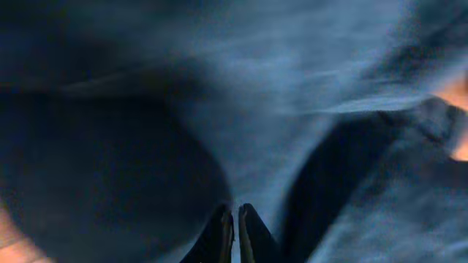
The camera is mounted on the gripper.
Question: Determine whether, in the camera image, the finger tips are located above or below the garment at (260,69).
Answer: Below.

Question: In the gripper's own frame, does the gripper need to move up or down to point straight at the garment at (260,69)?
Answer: Up.

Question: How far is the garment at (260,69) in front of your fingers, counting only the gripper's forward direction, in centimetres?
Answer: 7.5 centimetres.

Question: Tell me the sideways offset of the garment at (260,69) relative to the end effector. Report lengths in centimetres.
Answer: Right by 1.6 centimetres.

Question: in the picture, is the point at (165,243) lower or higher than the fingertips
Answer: Lower.

